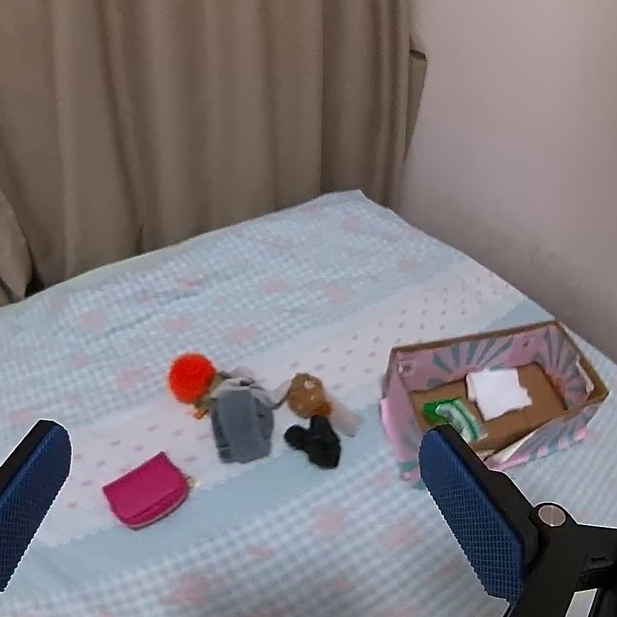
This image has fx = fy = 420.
Question: Suppose the orange pompom toy gets bumped rightward in the photo. Does that move it toward the centre?
Answer: Yes.

Question: Suppose a camera move to centre the cardboard box seen at [563, 385] is too large. Which side of centre will the cardboard box seen at [563, 385] end up on, right or left?
Answer: Left.

Question: Would the orange pompom toy be cut away before the middle if you cropped the photo bit by bit from its left side?
Answer: Yes.

